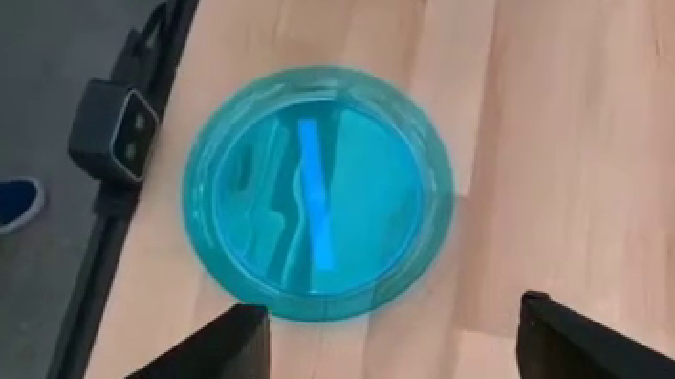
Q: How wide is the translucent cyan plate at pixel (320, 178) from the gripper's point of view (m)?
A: Around 0.162 meters across.
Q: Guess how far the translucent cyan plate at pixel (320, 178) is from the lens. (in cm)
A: Estimated at 38.2 centimeters.
